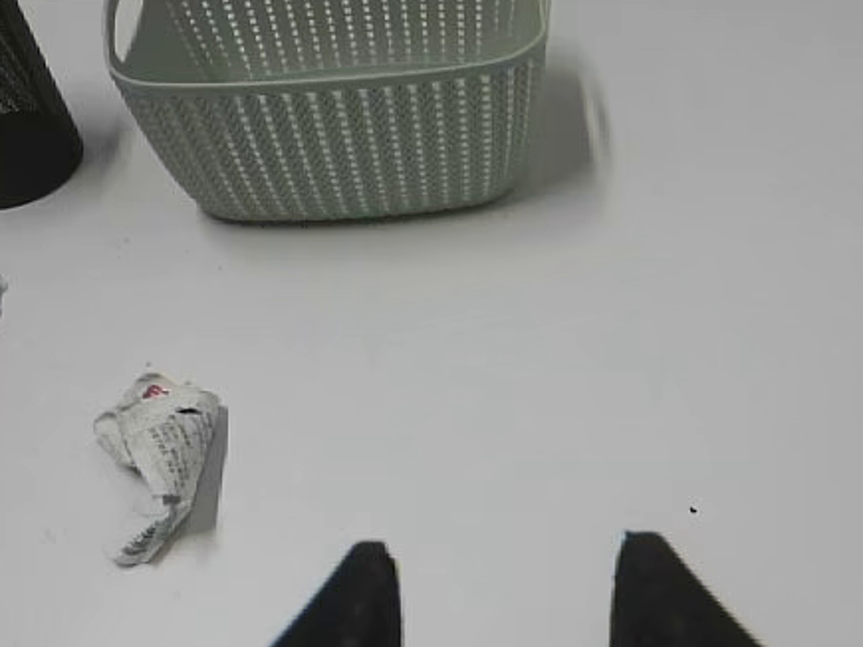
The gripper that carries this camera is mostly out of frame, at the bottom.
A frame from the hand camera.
1. Which lies nearer to the arm's fingertips, the paper at <159, 459> or the basket at <356, 90>?
(A) the basket (B) the paper
B
